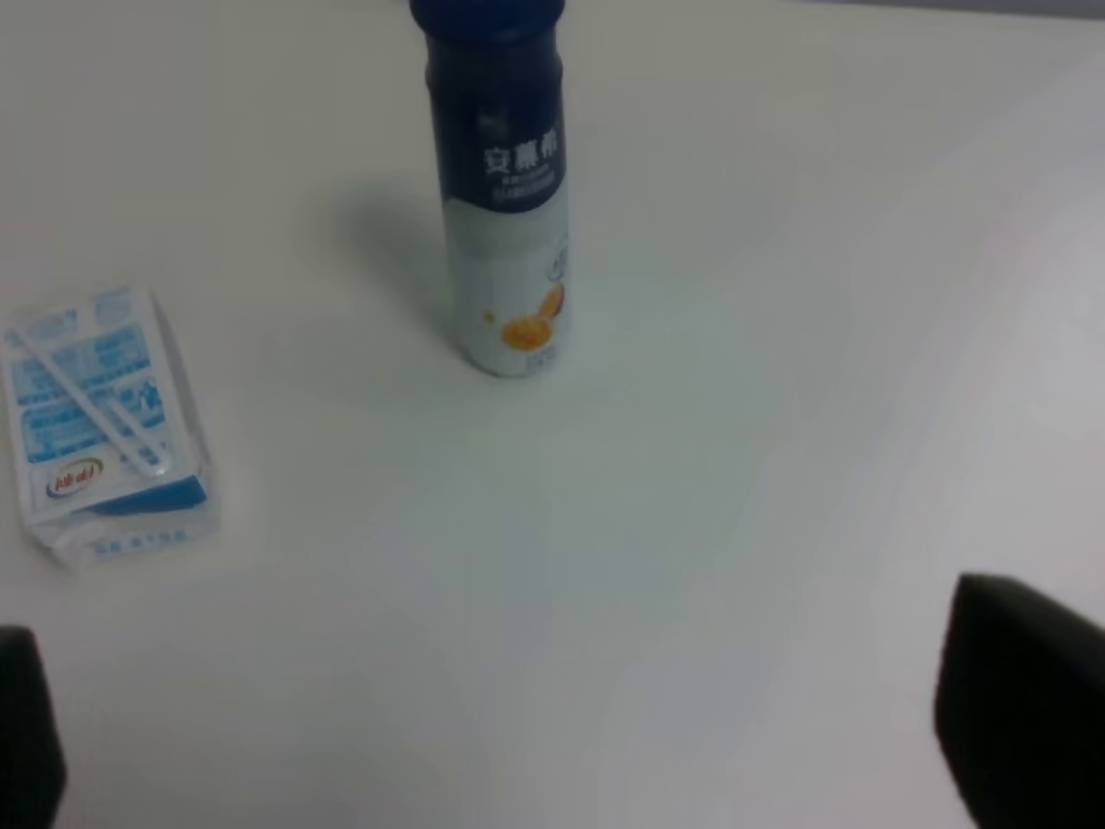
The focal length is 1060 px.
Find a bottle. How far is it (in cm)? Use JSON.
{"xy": [496, 69], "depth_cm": 33.2}
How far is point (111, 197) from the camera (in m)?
0.530
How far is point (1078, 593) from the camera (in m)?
0.403
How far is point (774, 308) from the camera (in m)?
0.484
